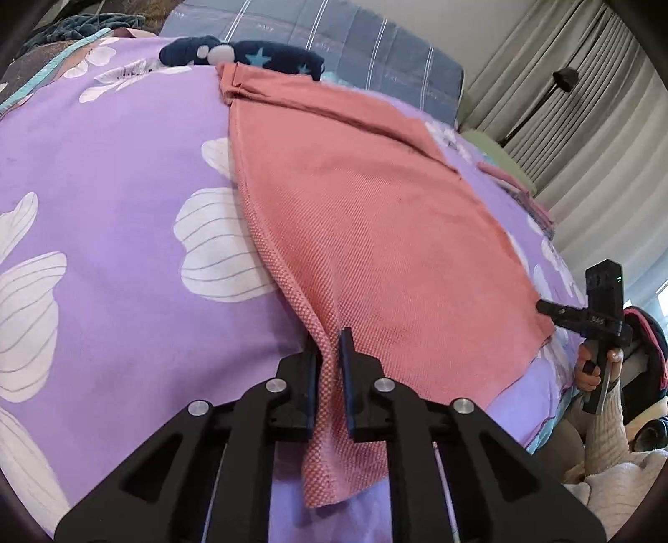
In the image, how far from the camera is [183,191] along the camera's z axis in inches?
5.30

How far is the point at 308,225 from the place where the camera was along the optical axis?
15.1 centimetres

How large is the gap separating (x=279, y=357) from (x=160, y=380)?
2.10 inches

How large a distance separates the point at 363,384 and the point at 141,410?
0.09 metres

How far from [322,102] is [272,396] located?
36.7 cm

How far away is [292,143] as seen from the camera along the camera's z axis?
0.21 m

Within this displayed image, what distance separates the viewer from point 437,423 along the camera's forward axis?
6.2 centimetres

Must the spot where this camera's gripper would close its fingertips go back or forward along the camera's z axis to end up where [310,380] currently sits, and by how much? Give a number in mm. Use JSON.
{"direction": "back", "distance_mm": 51}

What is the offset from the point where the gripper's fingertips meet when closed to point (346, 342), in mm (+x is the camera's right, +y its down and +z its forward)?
(6, -5, -28)

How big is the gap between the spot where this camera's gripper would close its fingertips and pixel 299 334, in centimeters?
2.1

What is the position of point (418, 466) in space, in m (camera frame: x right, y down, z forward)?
(0.019, 0.044, 0.043)

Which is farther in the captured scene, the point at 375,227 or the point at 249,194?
the point at 375,227

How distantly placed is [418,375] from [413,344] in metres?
0.02

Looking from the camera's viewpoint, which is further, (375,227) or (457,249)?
(457,249)

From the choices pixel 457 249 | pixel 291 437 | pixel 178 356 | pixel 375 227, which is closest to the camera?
pixel 291 437

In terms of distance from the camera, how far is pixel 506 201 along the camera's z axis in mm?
438

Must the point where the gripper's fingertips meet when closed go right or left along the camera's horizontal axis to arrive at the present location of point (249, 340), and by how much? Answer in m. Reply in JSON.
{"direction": "left", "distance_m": 0.036}

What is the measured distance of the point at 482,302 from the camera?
0.639 ft

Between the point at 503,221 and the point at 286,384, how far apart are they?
43.6 centimetres

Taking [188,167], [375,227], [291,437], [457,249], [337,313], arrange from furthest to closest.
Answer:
[457,249] → [375,227] → [188,167] → [337,313] → [291,437]

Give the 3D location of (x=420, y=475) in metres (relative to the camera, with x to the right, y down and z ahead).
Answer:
(0.019, 0.045, 0.041)

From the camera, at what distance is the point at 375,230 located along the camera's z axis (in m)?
0.18

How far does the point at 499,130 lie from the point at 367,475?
1752 mm

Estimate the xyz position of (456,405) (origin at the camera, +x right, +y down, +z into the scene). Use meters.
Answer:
(0.038, 0.041, 0.063)

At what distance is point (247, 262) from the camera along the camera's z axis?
12.7 cm

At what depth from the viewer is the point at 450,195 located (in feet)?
0.99

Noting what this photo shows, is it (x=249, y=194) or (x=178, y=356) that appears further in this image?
(x=249, y=194)
